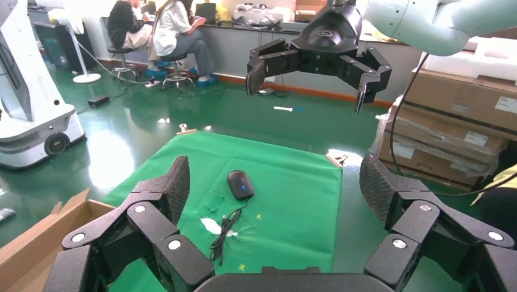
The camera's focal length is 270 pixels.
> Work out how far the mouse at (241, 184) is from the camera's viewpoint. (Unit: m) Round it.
0.70 m.
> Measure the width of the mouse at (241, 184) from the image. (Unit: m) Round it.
0.06 m.
